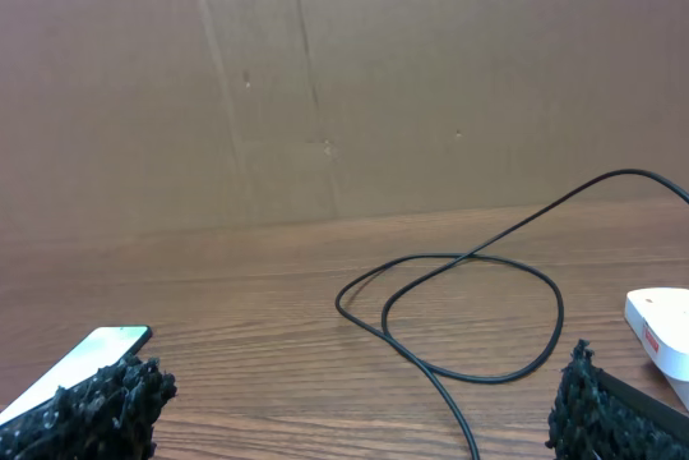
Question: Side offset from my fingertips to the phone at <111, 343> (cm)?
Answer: left: 26.8

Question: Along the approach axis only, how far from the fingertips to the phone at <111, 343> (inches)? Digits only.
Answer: 10.8

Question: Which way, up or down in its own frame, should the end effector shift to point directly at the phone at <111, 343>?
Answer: down

